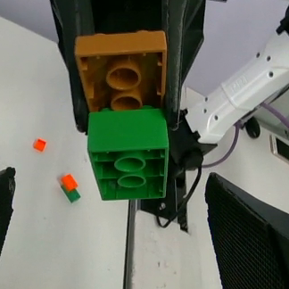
Relative to the jaws, the side-to-side position of the brown brick at column 120, row 74 is 0.5 cm to the right.
Ignoring sideways offset, the brown brick at column 120, row 74 is ahead of the fingertips along the tool axis by 2.4 cm.
The distance separating the green brick at column 127, row 155 from the fingertips is 1.6 cm.
